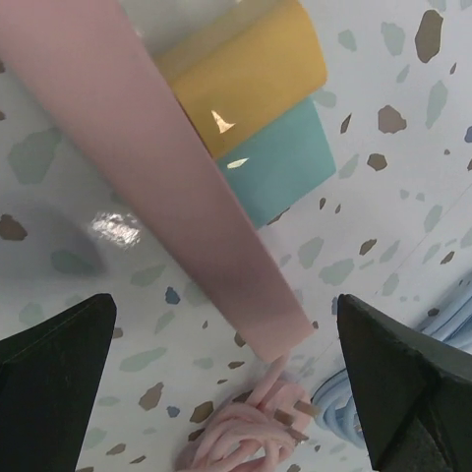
Operator: Should you shift left or right to be lined up with the pink strip seen at (x=76, y=51)?
Robot: Left
Operator: Depth of the pink strip seen at (x=76, y=51) from the viewer?
Robot: 3.2 inches
